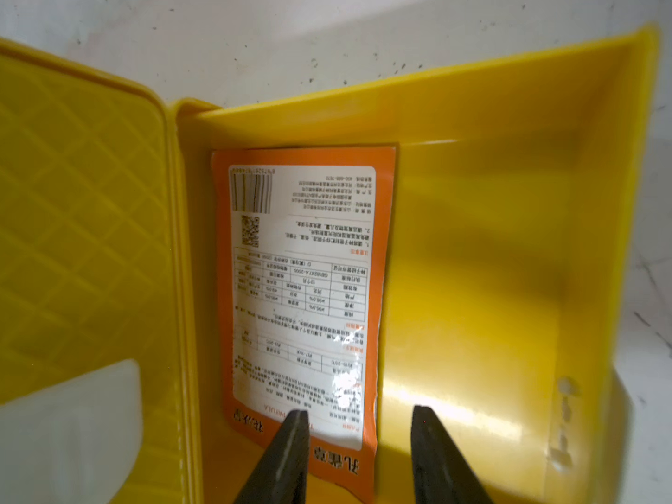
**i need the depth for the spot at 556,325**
11.7 centimeters

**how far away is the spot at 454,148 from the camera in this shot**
13.1 centimeters

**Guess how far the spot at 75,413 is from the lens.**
8.5 centimeters

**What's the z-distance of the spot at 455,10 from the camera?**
12.6 centimeters

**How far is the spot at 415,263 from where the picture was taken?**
14.4 centimeters

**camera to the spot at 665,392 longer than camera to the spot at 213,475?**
no

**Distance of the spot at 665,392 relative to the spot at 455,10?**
15.7 centimeters

